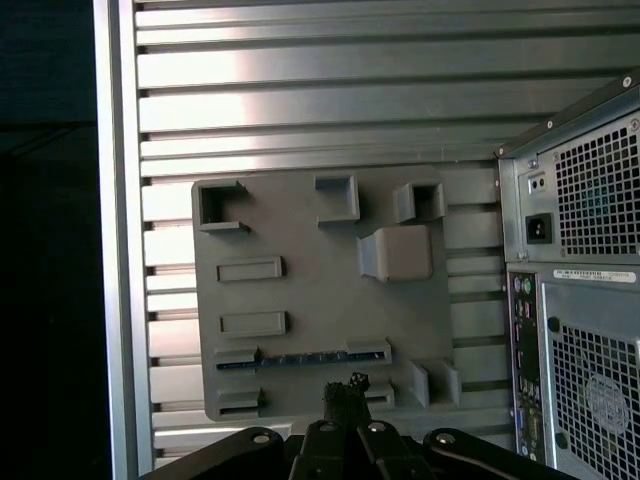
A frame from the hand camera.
Need depth of the grey fixture plate at (310, 290) from the camera. (in centimeters) Number only.
34.3
In this picture, how far from the camera is the spot at pixel (215, 323) (centimeters)? Number only.
33.0
The spot at pixel (28, 48) is how far from the camera (centimeters)? Number only.
112.5
I need to know: is the spot at pixel (63, 267) nearer the camera than the spot at pixel (199, 199) is?
Nope.
Which would the camera see as farther away: the spot at pixel (93, 276) or the spot at pixel (435, 101)?
spot at pixel (93, 276)
Range to the spot at pixel (267, 52) (centimeters)? Number only.
35.7
